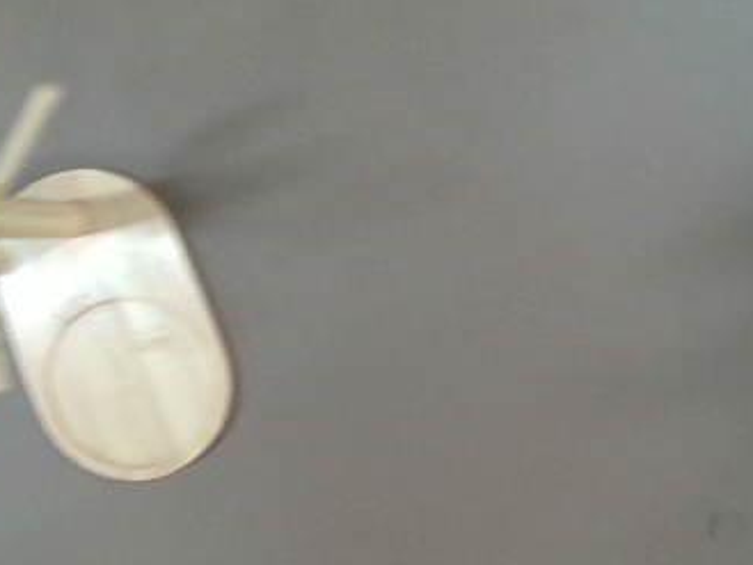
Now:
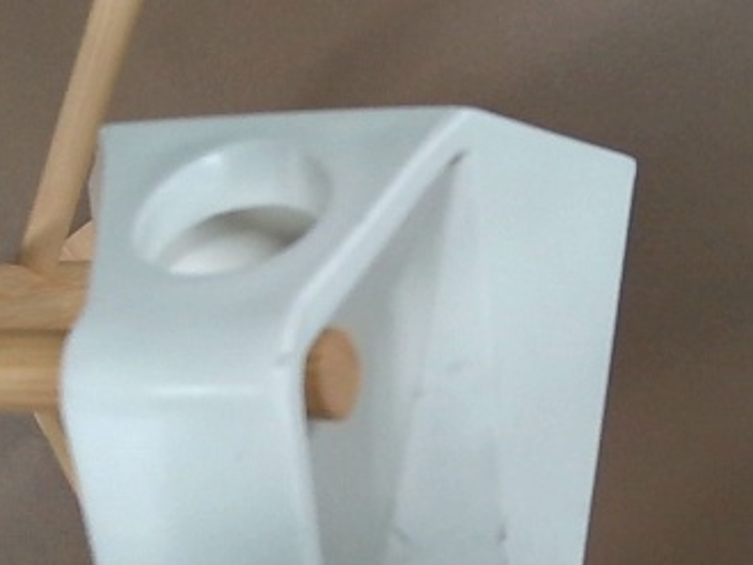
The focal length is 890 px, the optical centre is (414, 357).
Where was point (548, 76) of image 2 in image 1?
[342, 163]
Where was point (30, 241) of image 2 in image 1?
out of view
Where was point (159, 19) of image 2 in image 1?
[124, 69]
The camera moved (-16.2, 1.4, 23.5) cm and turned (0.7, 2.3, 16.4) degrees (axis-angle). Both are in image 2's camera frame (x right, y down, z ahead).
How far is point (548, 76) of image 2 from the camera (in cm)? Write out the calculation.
In image 1: (342, 163)
Lens distortion: small
Corrected for the turn = (342, 163) rotated by (-0.7, -2.3, -16.4) degrees = (256, 207)
Shift in x = 256 − 548 = -292 px
Pixels from centre = 256 − 414 = -158 px
Depth = (focal length × move right − pixels from centre × move ahead) / shift = (890 × (-16.2) − (-158) × 23.5) / (-292) = (-14418 − (-3713)) / (-292) = -10705 / (-292) = 36.7 cm
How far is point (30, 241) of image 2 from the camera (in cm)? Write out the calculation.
In image 1: out of view, so can't triangulate
Depth ≈ 21.7 cm
